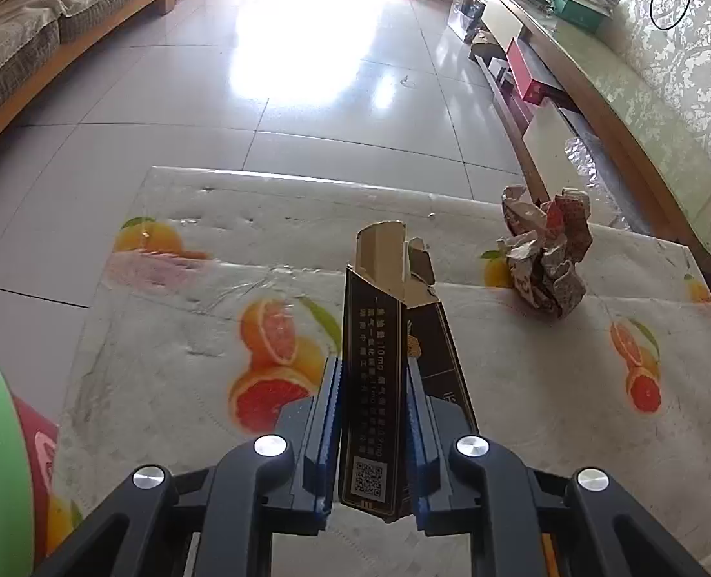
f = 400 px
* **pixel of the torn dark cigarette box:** [382, 376]
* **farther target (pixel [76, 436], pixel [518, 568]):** pixel [76, 436]
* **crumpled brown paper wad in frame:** true
